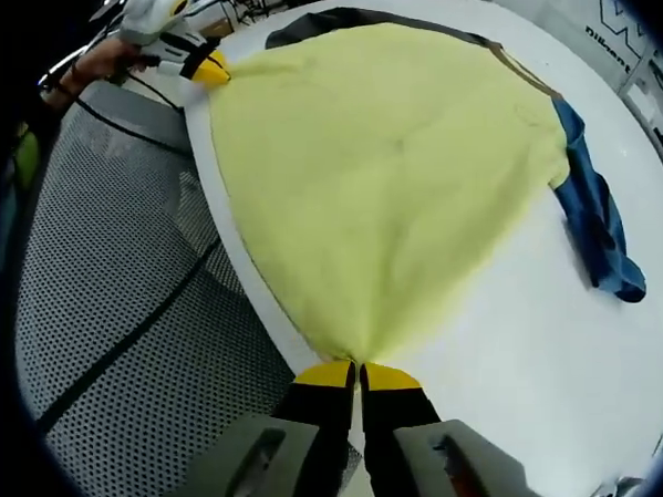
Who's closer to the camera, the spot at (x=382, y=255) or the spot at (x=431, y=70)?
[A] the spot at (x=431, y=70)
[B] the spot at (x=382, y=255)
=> [B]
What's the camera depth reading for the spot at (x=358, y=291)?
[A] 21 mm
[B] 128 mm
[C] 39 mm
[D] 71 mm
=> [B]
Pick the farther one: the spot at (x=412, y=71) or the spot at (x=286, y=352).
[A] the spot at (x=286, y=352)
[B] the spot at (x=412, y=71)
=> [B]
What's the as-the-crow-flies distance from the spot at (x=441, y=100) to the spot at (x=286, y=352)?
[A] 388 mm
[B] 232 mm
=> [B]
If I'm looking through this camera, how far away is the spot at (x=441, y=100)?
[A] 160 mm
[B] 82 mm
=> [A]
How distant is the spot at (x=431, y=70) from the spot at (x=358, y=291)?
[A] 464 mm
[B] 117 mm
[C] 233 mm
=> [C]
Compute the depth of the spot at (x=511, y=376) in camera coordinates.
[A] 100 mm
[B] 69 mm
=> [A]
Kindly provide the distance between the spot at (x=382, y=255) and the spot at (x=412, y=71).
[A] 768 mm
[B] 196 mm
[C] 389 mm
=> [B]
